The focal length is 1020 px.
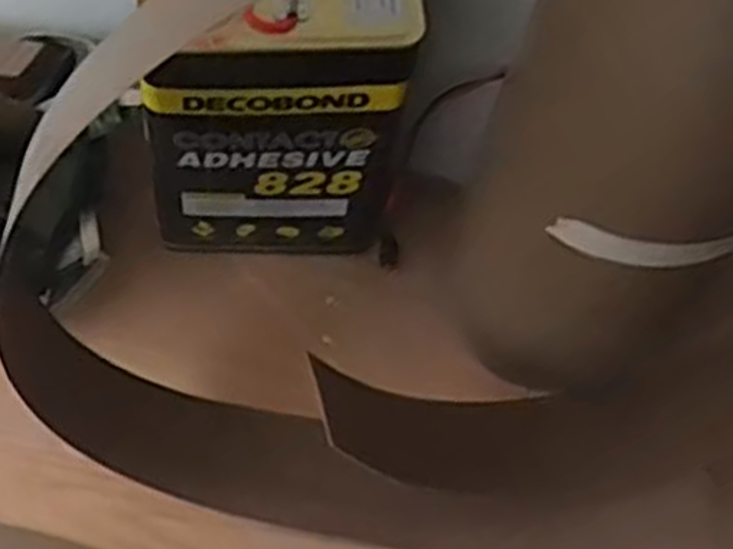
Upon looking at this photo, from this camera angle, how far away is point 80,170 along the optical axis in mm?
682

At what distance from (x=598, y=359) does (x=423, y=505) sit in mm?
159

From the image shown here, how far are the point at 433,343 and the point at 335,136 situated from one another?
7.78 inches

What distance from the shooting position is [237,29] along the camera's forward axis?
23.61 inches

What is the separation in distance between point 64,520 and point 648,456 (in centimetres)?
40.5

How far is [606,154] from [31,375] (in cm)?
36.1

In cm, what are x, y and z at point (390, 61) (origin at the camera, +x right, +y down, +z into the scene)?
(1.2, -12.6, 62.3)

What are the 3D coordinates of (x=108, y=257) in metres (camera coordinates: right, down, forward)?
(-0.203, -0.014, 0.789)

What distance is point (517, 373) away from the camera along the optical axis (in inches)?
30.13

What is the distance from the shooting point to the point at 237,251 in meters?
0.80

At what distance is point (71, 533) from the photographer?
0.70 m

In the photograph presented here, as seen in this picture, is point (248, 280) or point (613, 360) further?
point (248, 280)

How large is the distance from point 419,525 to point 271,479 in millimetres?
110

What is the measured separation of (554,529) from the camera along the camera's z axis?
74.4cm

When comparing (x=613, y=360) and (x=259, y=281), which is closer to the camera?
(x=613, y=360)

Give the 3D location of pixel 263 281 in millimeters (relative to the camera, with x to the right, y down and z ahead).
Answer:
(-82, 6, 799)

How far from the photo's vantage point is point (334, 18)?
615 millimetres

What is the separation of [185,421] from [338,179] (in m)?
0.21

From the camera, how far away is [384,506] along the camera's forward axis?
2.478ft

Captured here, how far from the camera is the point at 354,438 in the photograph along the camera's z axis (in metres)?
0.75
